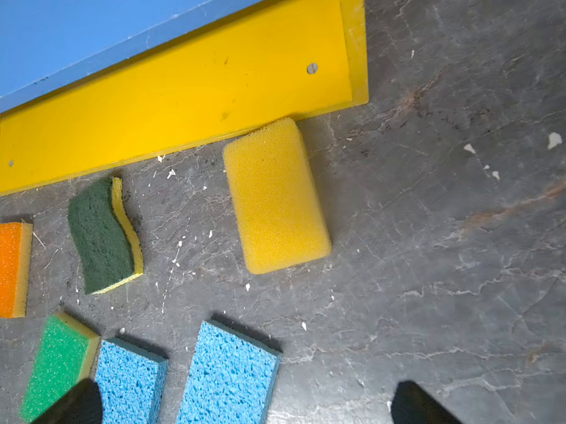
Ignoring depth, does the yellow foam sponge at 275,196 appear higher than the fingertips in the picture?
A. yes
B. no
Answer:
A
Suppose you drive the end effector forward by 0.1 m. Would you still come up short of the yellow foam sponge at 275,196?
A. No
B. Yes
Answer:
B
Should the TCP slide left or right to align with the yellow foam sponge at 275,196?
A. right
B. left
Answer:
A
